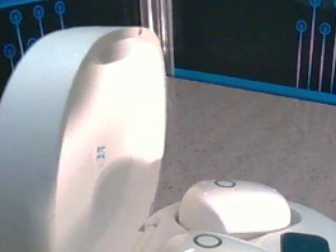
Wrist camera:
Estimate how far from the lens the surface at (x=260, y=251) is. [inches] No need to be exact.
3in

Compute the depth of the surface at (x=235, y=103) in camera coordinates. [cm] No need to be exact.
68cm

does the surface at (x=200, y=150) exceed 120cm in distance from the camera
no

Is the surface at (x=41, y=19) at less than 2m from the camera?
yes

